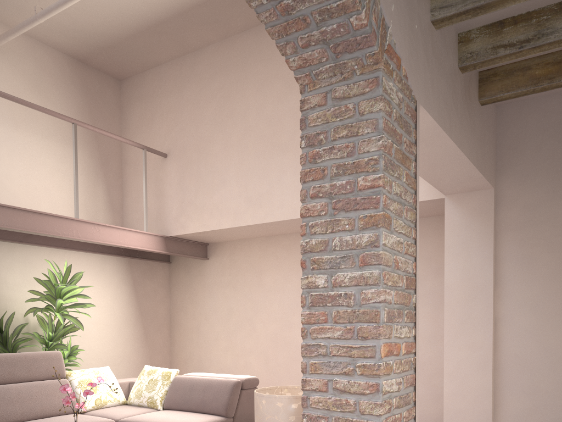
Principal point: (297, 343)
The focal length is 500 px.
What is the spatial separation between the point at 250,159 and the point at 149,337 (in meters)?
2.74

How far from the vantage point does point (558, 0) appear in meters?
2.65

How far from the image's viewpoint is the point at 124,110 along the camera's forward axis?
6.27m

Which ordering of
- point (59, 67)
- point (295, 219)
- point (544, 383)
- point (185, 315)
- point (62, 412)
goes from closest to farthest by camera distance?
point (544, 383), point (62, 412), point (295, 219), point (59, 67), point (185, 315)

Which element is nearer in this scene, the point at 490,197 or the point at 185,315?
the point at 490,197

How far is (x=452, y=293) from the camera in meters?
4.11

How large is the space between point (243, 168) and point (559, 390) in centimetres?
372

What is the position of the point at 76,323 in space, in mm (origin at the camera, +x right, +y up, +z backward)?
(-2177, 198, -4881)

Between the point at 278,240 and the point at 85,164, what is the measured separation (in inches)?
96.6

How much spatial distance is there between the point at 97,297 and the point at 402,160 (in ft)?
15.5

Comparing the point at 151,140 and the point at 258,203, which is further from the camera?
the point at 151,140

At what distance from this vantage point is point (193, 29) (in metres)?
5.19

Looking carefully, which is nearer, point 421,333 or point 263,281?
point 421,333

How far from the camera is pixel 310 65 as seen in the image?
2.11m

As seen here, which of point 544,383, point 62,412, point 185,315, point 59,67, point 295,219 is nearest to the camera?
point 544,383

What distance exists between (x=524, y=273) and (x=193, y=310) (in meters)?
4.24

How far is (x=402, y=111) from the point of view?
2228 millimetres

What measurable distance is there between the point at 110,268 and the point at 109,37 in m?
2.49

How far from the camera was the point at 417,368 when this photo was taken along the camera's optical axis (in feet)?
7.97

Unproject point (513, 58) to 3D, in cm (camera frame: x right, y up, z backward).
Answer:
(125, 164, -287)

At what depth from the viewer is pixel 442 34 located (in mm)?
2677

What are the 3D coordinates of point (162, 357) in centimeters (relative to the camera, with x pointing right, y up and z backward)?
(-186, -18, -683)

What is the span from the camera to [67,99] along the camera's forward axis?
18.7 ft
